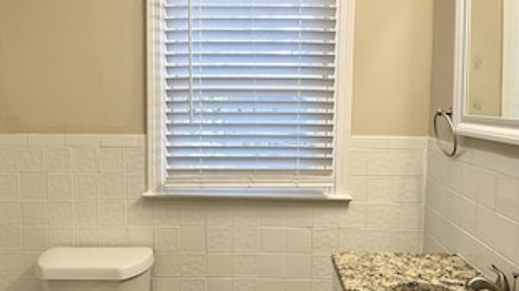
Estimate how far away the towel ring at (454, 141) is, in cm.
157.5
